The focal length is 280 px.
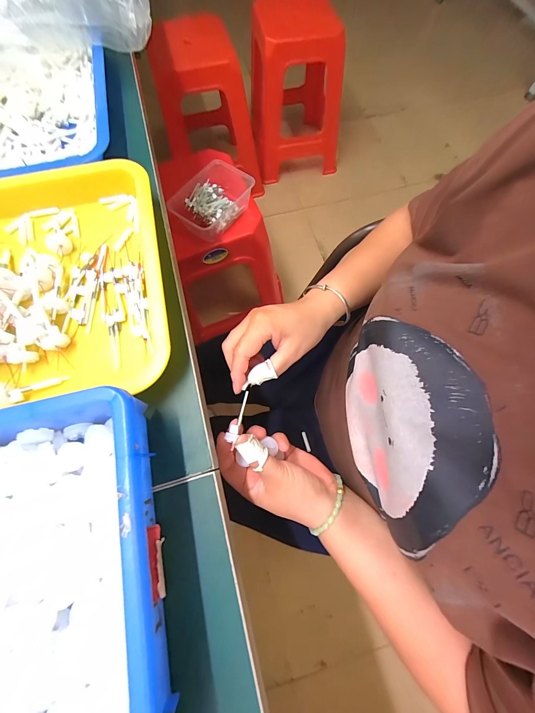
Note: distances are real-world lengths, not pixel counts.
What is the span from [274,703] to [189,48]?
5.944 ft

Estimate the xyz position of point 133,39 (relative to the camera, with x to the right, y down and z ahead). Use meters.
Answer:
(-0.188, -0.448, 0.388)

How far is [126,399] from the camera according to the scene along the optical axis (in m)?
0.202

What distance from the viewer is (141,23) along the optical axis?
0.384 metres

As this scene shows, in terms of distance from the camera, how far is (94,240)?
30.6 centimetres

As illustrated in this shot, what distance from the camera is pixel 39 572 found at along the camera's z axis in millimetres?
206

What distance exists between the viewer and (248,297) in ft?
3.550

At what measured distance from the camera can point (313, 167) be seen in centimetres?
121.4

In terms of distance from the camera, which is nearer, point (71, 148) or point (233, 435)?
point (233, 435)

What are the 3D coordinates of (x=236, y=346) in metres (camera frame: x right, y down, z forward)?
(-0.031, -0.012, 0.296)

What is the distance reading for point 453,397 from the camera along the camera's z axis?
0.663ft

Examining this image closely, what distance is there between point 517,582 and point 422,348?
14.5 centimetres

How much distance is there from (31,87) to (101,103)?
0.113 meters

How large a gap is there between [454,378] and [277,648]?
0.916 metres

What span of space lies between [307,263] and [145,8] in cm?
83.2

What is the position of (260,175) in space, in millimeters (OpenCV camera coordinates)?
(-27, -818, 1232)

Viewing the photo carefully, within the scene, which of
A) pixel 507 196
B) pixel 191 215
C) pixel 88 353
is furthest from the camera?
pixel 191 215

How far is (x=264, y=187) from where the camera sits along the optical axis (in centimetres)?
119.8

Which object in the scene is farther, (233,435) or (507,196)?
(233,435)

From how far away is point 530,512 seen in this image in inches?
6.25

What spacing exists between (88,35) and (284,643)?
1.268 m

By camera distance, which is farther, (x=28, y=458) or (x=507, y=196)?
(x=28, y=458)

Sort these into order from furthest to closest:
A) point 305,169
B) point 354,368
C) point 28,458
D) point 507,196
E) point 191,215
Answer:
point 305,169 > point 191,215 > point 354,368 > point 28,458 > point 507,196
